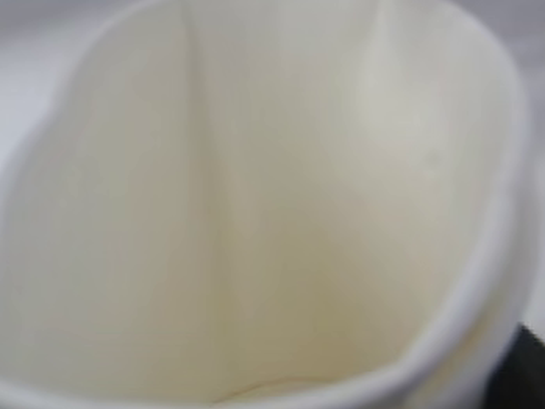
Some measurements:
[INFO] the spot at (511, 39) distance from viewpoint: 303mm
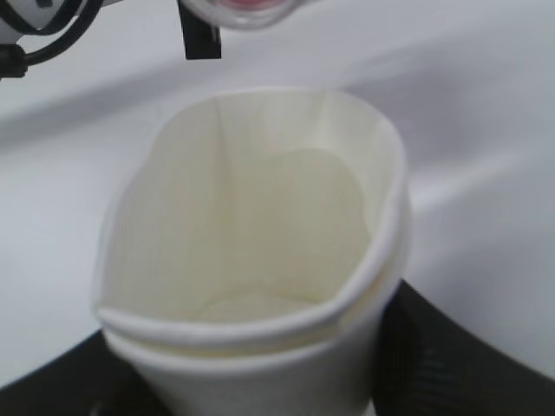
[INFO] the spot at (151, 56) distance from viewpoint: 478mm
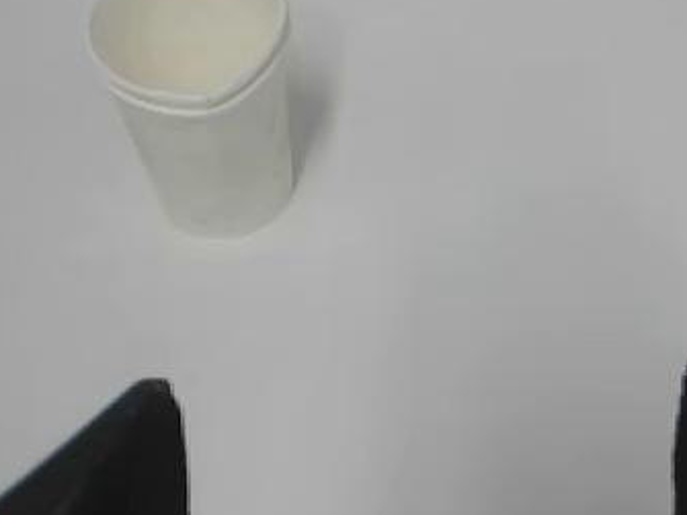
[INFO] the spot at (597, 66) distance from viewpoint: 443mm
